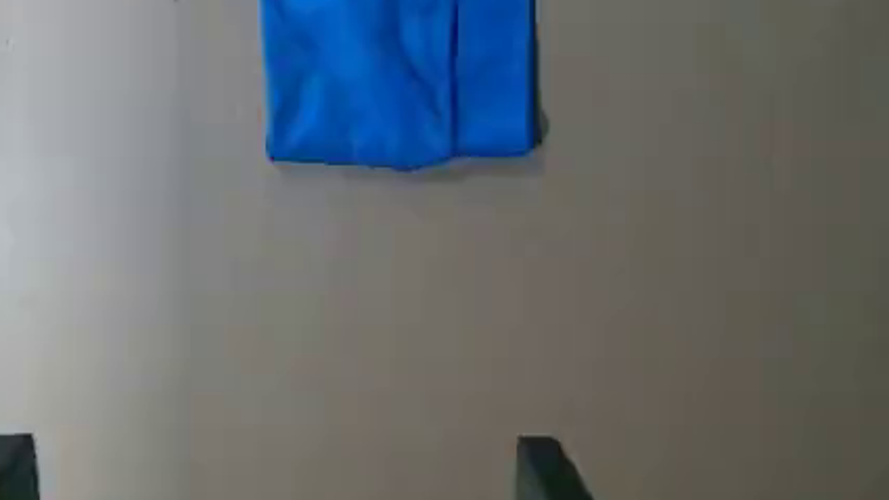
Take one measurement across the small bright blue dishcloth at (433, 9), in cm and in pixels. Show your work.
Physical size ≈ 16.9 cm
Edges: (262, 9), (534, 9)
Size in pixels = 534 - 262 = 272 px
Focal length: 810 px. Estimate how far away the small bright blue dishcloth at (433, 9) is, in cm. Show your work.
Depth = focal length * physical size / size in pixels = 810 * 16.9 / 272 = 50.3 cm
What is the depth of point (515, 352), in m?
0.551
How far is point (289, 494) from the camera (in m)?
0.580
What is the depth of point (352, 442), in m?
0.570
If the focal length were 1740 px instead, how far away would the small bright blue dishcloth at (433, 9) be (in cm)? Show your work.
Depth = focal length * physical size / size in pixels = 1740 * 16.9 / 272 = 108.1 cm
